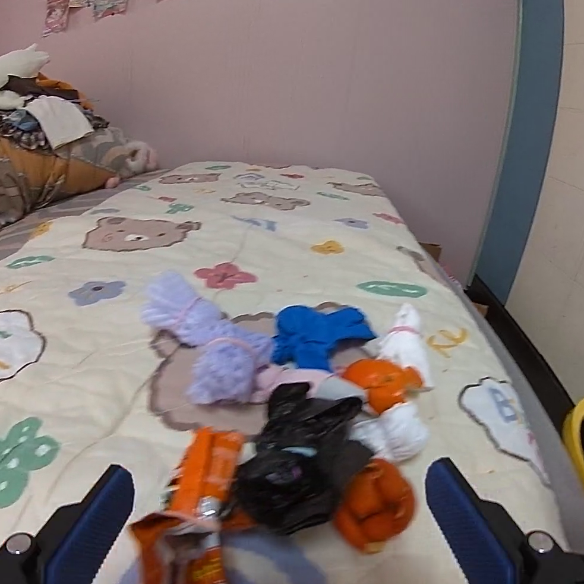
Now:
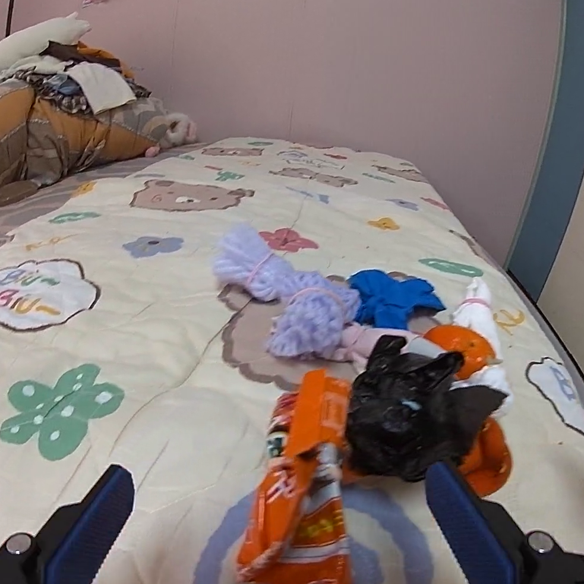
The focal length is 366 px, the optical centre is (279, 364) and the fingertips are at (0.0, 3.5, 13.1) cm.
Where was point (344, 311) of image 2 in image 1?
[254, 356]
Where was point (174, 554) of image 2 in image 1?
out of view
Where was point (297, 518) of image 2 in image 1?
[183, 563]
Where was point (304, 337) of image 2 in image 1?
[214, 387]
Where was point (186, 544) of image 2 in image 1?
[104, 580]
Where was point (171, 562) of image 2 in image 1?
out of view
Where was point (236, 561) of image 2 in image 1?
out of view
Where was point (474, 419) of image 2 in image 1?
[346, 475]
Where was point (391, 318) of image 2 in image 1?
[311, 356]
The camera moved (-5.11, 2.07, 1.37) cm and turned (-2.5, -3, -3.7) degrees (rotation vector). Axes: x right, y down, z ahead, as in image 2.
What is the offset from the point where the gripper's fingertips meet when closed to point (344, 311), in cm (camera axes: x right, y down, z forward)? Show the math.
In image 1: (254, 356)
Lens distortion: small
Without the rotation = (254, 356) rotated by (2.5, 3, 3.7) degrees = (274, 339)
Parallax in x = 274 - 344 = -70 px
Pixels from centre = 274 - 279 = -5 px
Depth = (focal length · move right - pixels from centre · move ahead) / parallax = (366 · (-5.11) - (-5) · 1.37) / (-70) = (-1870.26 - (-6.85)) / (-70) = -1863.41 / (-70) = 26.6 cm
Right of the camera = (x - centre x) · depth / focal length = (344 - 279) · 26.6 / 366 = 4.7 cm
Down from the camera = (y - centre y) · depth / focal length = (311 - 364) · 26.6 / 366 = -3.9 cm
From the fingertips = (right, down, depth) - fingertips = (4.7, -3.9, 26.6) - (0.0, 3.5, 13.1) = (4.7, -7.4, 13.5) cm
Between the fingers? no
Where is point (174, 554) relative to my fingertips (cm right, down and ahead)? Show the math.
In image 1: out of view, so can't triangulate
Depth by eye ≈ 14.7 cm
Right of the camera ≈ -4.8 cm
Down from the camera ≈ 8.8 cm
From the fingertips = (right, down, depth) - fingertips = (-4.8, 8.8, 14.7) - (0.0, 3.5, 13.1) = (-4.8, 5.3, 1.6) cm
Between the fingers? no
